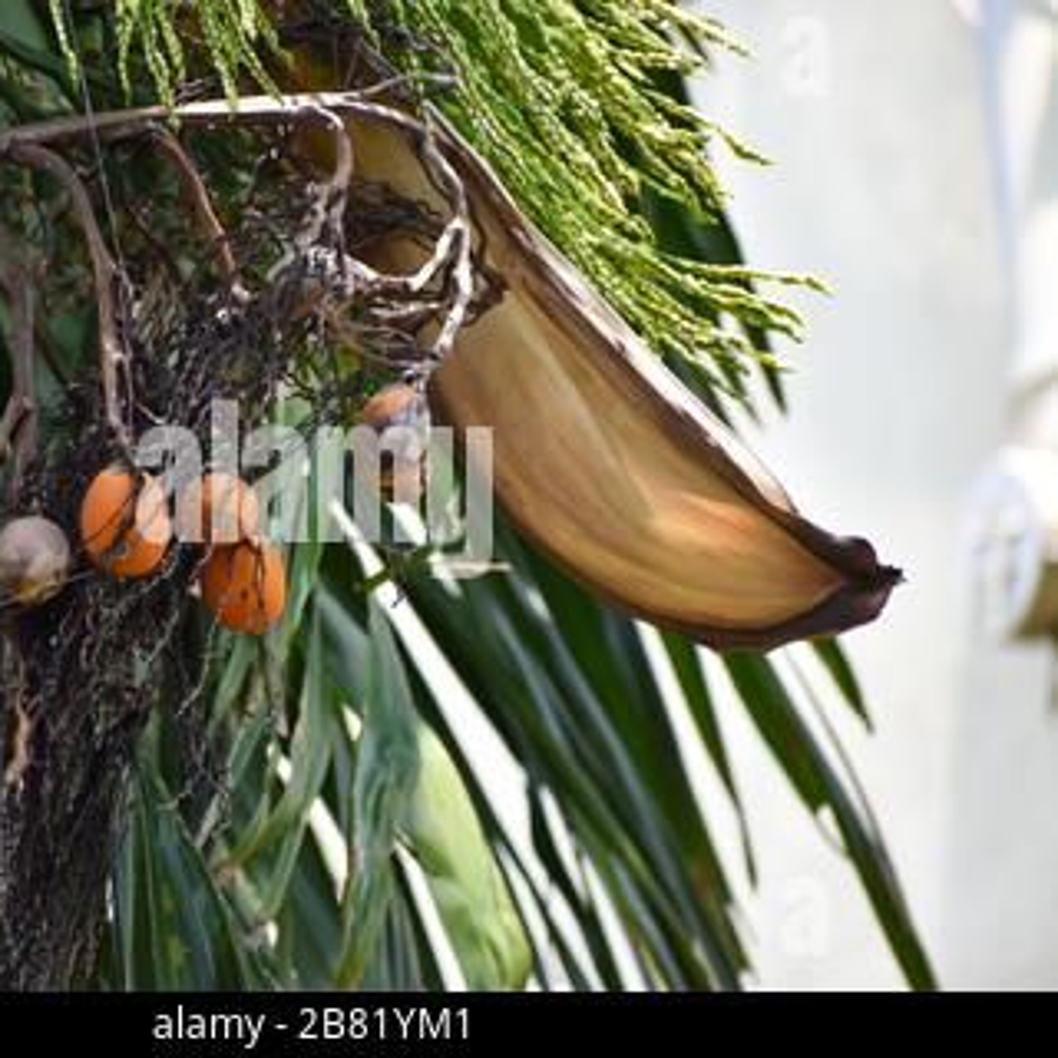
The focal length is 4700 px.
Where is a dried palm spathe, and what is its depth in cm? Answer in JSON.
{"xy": [623, 444], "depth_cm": 217.9}
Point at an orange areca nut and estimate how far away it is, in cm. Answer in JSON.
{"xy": [123, 520], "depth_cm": 205.7}
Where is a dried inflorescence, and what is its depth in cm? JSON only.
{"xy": [133, 633], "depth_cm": 211.7}
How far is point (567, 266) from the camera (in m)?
2.21
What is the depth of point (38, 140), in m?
2.21
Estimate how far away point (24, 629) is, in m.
2.10
